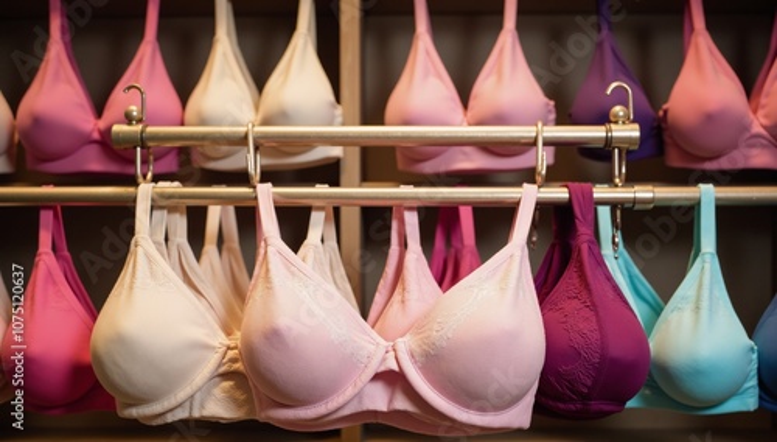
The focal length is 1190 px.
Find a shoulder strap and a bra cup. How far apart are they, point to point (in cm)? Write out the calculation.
Shoulder strap: pixel (704, 221), depth ≈ 135.4 cm
Bra cup: pixel (153, 333), depth ≈ 127.9 cm
Difference across the image ≈ 62.2 cm
Depth difference = 135.4 - 127.9 = 7.5 cm
Straight-line distance = √(difference across the image² + depth difference²) = √(62.2² + 7.5²) = 62.7 cm
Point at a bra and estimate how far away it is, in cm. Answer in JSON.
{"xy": [395, 340], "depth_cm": 129.9}
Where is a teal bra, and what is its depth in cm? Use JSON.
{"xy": [701, 338], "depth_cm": 136.8}
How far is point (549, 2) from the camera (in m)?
1.718
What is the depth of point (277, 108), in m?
1.556
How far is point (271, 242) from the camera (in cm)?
126.3
